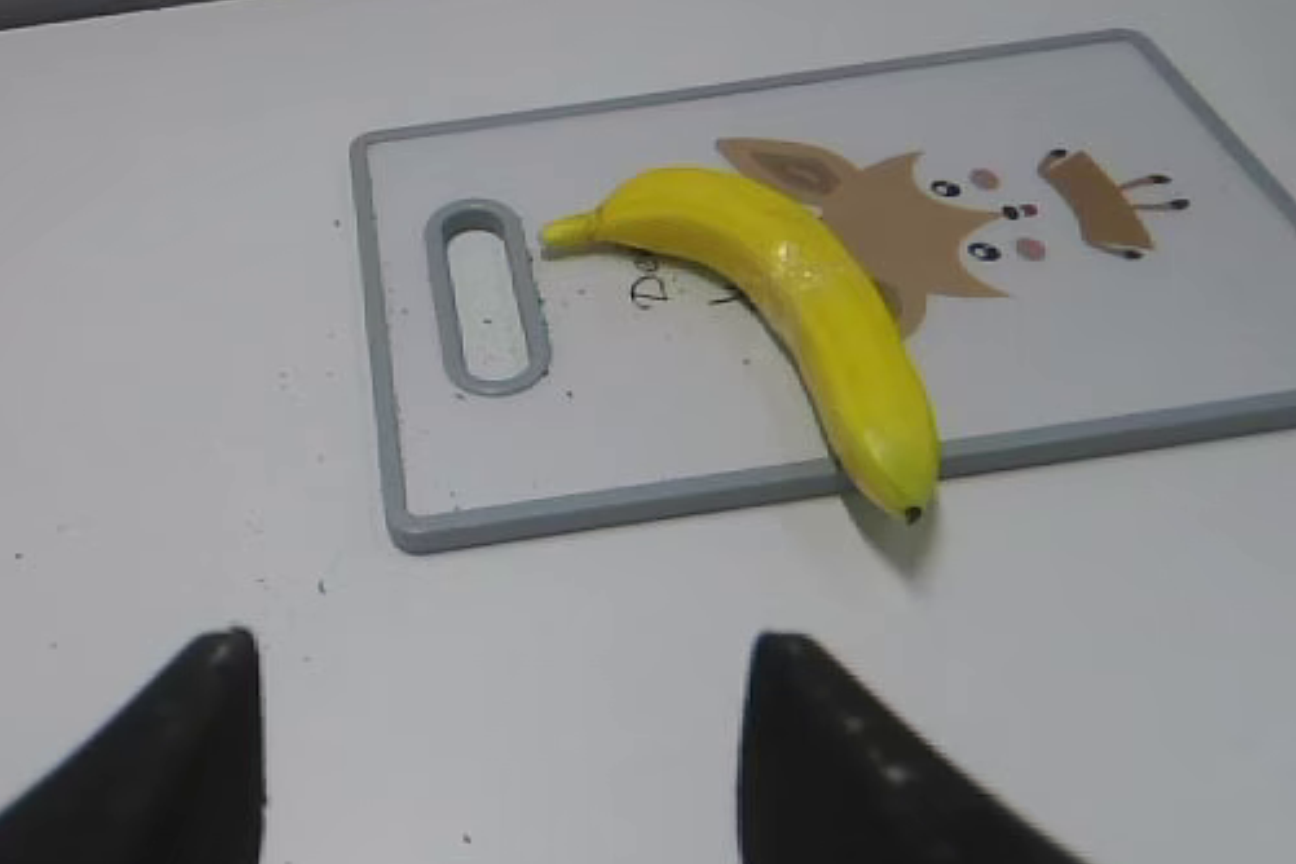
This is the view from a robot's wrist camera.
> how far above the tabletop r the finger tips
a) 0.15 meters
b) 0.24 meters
b) 0.24 meters
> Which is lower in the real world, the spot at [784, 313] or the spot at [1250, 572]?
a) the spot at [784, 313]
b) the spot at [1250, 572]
b) the spot at [1250, 572]
